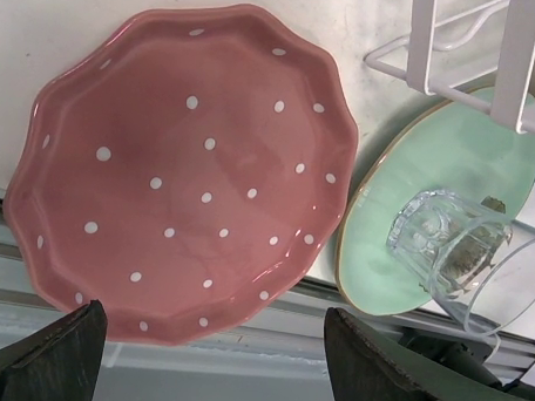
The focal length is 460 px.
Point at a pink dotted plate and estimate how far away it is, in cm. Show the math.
Position in the image: (177, 192)
Edges: (37, 290), (330, 57)
Apparent size = √((330 − 37)² + (290 − 57)²) = 374 px
True size ≈ 18.9 cm
Distance from the camera = focal length × true size / apparent size = 460 × 18.9 / 374 = 23.2 cm
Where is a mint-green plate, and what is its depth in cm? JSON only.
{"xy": [453, 148], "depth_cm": 33.4}
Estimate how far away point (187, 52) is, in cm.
21.3
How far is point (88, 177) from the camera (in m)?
0.23
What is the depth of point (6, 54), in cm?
19.1
